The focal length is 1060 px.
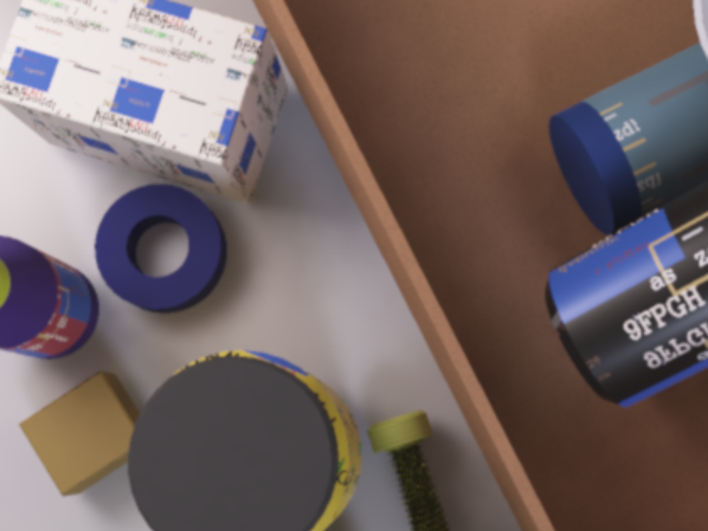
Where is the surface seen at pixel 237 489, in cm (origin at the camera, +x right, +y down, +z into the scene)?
(-4.5, 8.7, 40.5)

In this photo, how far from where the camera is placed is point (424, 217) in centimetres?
55.2

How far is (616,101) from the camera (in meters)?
0.497

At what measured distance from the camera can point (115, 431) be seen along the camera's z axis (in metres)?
0.517

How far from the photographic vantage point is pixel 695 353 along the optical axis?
1.438ft

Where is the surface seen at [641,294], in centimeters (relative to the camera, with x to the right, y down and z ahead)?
(11.9, 1.2, 43.5)

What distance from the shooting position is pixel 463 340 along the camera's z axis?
54.0 cm

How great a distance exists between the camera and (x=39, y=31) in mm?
494

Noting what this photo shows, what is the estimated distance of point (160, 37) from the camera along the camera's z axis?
0.491 metres

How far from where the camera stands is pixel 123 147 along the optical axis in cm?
51.2

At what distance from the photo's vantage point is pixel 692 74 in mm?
493
